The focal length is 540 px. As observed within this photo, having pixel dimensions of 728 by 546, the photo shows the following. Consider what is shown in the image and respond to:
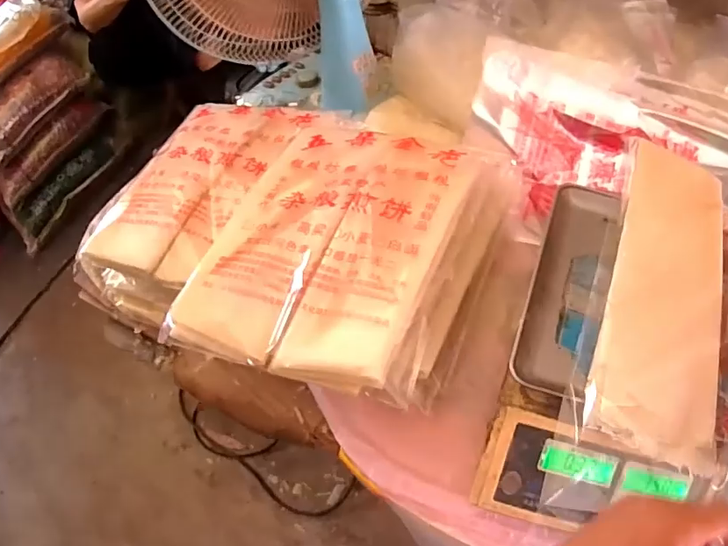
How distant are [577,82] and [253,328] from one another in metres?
0.532

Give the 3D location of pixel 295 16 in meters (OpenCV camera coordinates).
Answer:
(-0.123, -0.401, 0.782)

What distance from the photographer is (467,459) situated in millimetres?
481

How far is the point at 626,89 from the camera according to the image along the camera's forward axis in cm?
65.5

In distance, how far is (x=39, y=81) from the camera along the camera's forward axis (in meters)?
1.300

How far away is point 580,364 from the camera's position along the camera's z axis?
396 millimetres

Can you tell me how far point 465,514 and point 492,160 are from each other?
0.373 m

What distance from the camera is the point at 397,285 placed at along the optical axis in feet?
1.427

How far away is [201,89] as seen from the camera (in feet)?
5.343

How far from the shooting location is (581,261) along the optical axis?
47.0 cm

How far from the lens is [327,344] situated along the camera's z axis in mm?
421

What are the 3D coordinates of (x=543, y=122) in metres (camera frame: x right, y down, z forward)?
(0.231, -0.206, 0.677)

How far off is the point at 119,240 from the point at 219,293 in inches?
6.49

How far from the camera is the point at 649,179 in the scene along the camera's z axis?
1.511 feet

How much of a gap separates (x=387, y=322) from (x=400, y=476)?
0.165 metres

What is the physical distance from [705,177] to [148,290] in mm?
677

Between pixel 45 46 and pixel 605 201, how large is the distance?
1570 mm

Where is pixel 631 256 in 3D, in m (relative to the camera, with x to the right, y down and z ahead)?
(0.226, -0.017, 0.421)
